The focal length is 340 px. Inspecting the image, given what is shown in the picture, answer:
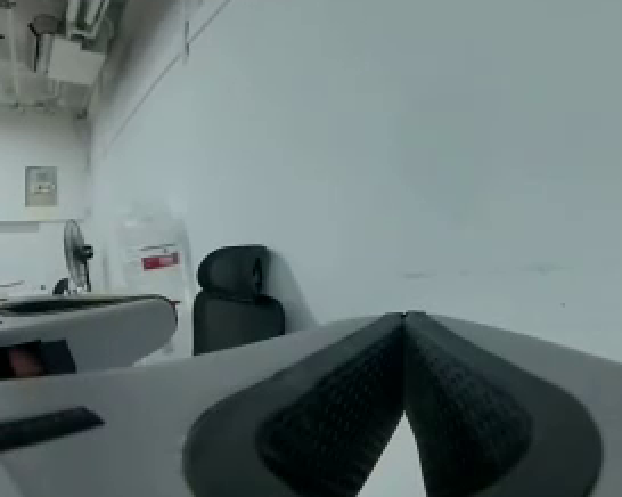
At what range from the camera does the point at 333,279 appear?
94.6 centimetres

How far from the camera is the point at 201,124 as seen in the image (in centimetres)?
151.1

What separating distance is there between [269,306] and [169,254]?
901mm

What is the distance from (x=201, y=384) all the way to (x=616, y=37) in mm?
651

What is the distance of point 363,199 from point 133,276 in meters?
1.327

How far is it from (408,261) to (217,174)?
3.140ft

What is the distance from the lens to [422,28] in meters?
0.604

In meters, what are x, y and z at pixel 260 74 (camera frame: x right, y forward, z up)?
(-0.197, 1.107, 0.584)

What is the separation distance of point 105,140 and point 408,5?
153.59 inches

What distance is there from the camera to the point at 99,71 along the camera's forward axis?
365.5 centimetres

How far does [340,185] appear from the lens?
86.9 centimetres

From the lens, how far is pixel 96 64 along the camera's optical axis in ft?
10.300

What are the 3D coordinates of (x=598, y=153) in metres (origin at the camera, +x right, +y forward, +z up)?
(0.446, 0.406, 0.125)

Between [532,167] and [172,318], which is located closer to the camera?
[172,318]

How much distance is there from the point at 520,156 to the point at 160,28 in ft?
7.974

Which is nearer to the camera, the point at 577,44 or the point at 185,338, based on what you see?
the point at 577,44

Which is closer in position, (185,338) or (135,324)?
(135,324)

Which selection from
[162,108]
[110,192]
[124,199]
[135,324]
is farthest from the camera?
[110,192]

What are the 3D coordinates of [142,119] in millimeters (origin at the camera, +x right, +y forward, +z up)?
(-1236, 2332, 838)

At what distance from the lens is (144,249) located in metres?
1.684

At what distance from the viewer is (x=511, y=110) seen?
1.645 feet

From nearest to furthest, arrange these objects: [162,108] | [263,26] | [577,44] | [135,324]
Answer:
[135,324]
[577,44]
[263,26]
[162,108]

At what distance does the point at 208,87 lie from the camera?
4.724ft
